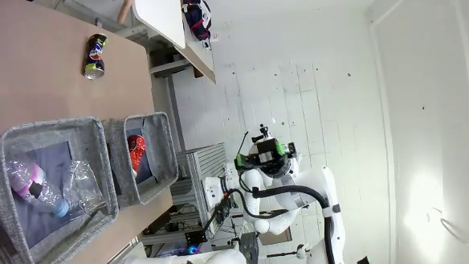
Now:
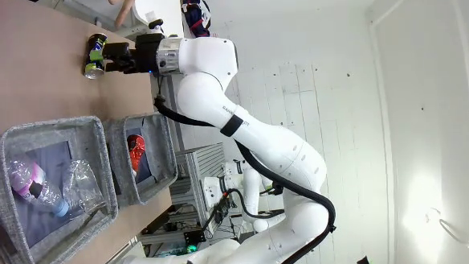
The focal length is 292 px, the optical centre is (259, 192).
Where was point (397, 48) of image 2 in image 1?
[398, 48]
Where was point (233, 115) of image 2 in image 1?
moved
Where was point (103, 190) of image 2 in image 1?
[104, 190]
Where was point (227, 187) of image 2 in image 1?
[228, 188]
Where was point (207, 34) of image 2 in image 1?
[208, 34]
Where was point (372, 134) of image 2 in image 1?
[373, 134]
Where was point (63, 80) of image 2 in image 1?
[63, 81]
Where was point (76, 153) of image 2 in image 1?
[77, 153]
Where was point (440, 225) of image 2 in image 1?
[441, 225]
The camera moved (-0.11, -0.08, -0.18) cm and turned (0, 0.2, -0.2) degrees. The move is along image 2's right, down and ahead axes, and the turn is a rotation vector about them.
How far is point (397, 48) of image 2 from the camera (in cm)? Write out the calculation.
Same point in image 1: (398, 48)
Lens distortion: too large to triangulate
Depth by eye: about 267.0 cm
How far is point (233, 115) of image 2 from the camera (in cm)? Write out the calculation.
Same point in image 1: it moved, so can't triangulate
Depth by eye: about 57.8 cm
